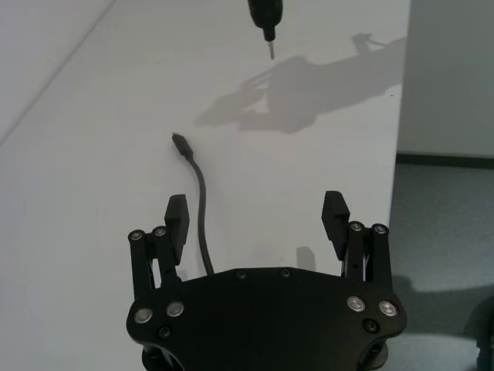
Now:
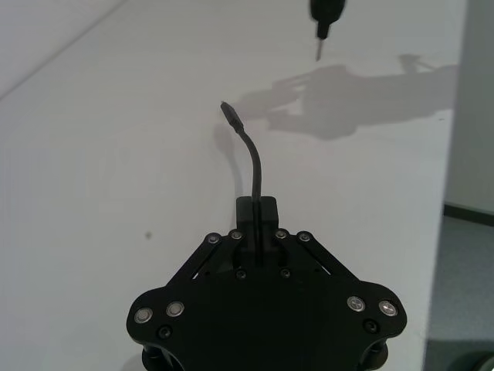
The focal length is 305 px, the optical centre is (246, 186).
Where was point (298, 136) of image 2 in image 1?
[266, 133]
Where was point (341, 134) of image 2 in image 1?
[303, 124]
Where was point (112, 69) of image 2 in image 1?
[94, 95]
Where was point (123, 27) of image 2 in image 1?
[98, 50]
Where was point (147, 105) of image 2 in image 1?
[130, 125]
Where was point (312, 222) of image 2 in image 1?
[283, 211]
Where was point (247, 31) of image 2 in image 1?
[211, 34]
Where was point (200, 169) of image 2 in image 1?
[184, 179]
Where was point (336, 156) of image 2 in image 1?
[300, 147]
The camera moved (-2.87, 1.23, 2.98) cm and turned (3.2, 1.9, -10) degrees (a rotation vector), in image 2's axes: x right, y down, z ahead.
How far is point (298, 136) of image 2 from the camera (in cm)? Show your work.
Same point in image 1: (266, 133)
Lens distortion: small
Without the rotation = (266, 133) rotated by (-3.2, -1.9, 10) degrees = (263, 154)
Parallax in x = 263 - 298 = -35 px
Pixels from centre = 263 - 246 = 17 px
Depth = (focal length × move right - pixels from centre × move ahead) / parallax = (305 × (-2.87) - 17 × 2.98) / (-35) = (-875.35 - 50.66) / (-35) = -926.01 / (-35) = 26.5 cm
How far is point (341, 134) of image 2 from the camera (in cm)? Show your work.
Same point in image 1: (303, 124)
Lens distortion: small
Without the rotation = (303, 124) rotated by (-3.2, -1.9, 10) degrees = (300, 152)
Parallax in x = 300 - 341 = -41 px
Pixels from centre = 300 - 246 = 54 px
Depth = (focal length × move right - pixels from centre × move ahead) / parallax = (305 × (-2.87) - 54 × 2.98) / (-41) = (-875.35 - 160.92) / (-41) = -1036.27 / (-41) = 25.3 cm
